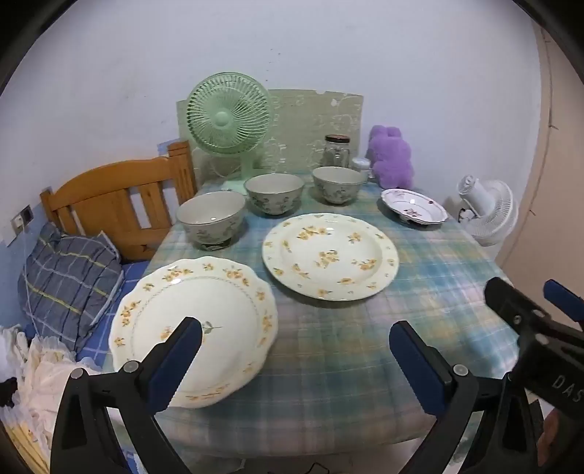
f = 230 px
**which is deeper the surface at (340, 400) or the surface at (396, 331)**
surface at (340, 400)

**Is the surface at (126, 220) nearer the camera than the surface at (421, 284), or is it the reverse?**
surface at (421, 284)

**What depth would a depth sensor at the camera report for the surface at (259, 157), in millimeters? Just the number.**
704

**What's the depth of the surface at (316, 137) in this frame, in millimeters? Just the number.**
676

